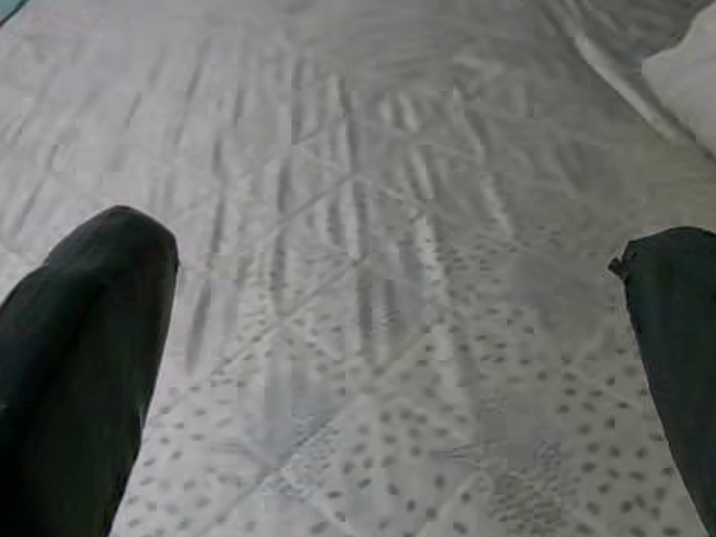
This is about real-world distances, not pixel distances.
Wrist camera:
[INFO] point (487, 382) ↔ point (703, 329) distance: 44 cm
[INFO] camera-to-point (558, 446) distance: 48 cm
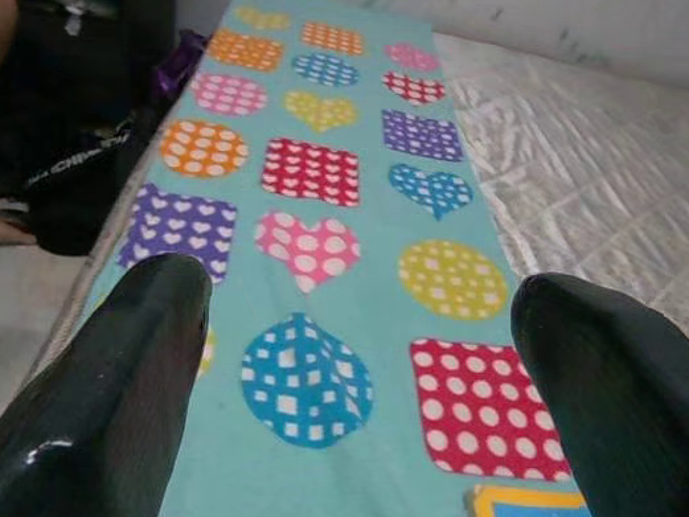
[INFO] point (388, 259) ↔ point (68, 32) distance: 81 cm
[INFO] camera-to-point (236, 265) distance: 58 cm
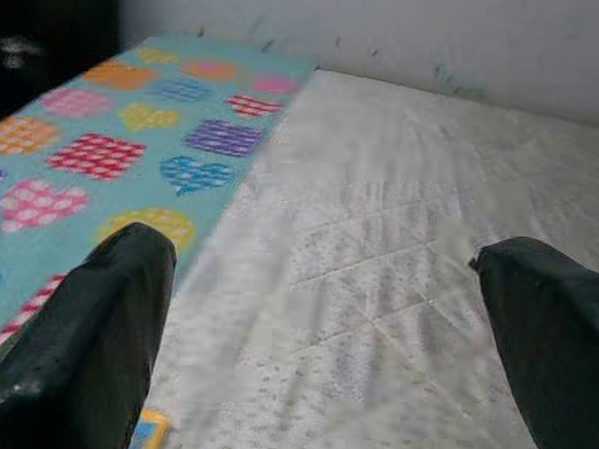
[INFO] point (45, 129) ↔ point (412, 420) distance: 81 cm
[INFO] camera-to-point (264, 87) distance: 120 cm
